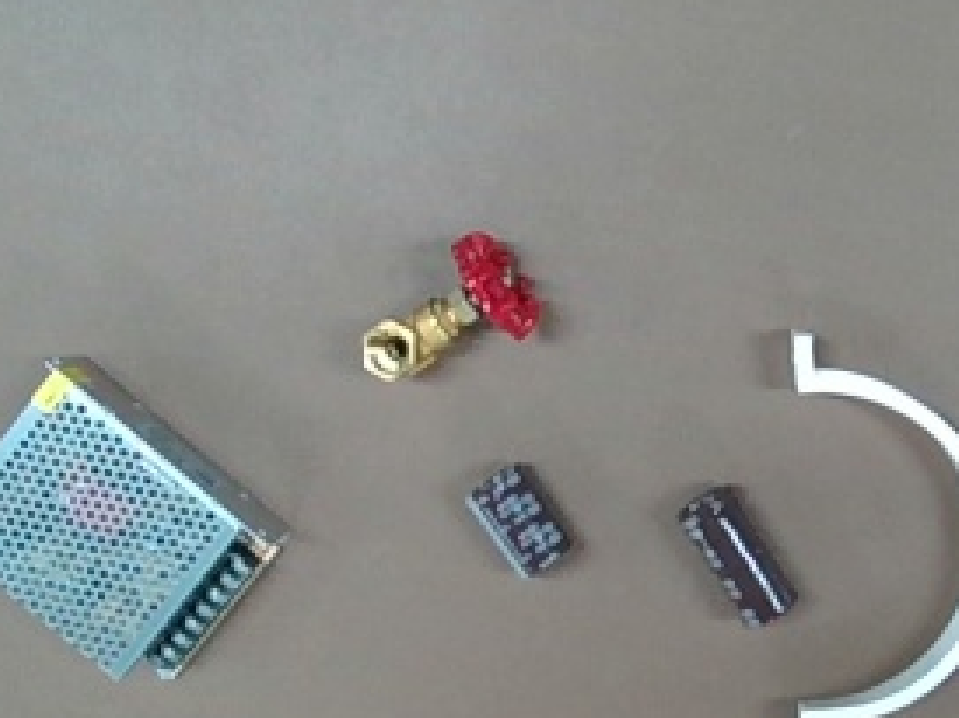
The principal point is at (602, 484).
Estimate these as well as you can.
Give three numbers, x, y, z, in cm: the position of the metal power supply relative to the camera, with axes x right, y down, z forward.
[-23.0, 1.6, 61.4]

